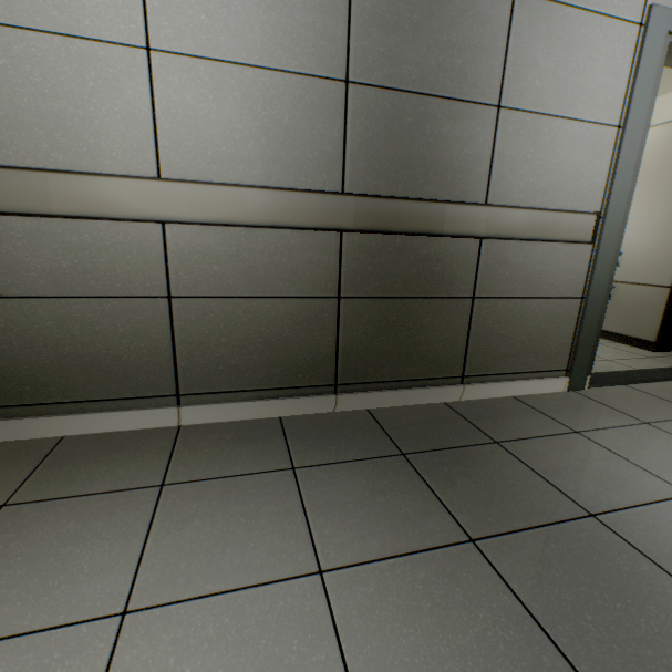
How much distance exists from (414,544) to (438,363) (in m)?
1.18

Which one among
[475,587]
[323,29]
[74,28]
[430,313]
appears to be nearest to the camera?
[475,587]

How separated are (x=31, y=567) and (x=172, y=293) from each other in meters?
1.07

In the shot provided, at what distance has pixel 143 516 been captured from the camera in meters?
1.18

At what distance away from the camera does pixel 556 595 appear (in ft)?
3.16

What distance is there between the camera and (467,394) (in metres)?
2.21

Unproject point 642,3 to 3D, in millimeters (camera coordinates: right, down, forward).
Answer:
(1622, -1756, 1910)

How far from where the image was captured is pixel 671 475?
1.52m

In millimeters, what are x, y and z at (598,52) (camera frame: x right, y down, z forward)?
(1392, -1502, 1910)

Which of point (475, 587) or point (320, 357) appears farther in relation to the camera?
point (320, 357)

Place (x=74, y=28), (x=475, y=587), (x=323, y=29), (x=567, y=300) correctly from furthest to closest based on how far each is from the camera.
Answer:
(x=567, y=300) > (x=323, y=29) > (x=74, y=28) > (x=475, y=587)

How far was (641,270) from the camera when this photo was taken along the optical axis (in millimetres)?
3563

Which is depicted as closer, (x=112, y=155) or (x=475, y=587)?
(x=475, y=587)

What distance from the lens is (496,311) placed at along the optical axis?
7.03 feet

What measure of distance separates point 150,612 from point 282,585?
0.33 metres

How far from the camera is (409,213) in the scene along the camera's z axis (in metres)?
1.80

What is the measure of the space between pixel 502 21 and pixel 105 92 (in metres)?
1.83

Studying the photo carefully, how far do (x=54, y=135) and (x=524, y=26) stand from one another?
2.19m

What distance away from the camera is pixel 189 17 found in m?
1.41

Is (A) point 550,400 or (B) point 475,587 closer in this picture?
(B) point 475,587

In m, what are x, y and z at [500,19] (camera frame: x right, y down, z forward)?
(0.79, -1.52, 1.73)

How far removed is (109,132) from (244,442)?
142 cm

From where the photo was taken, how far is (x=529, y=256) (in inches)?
83.0
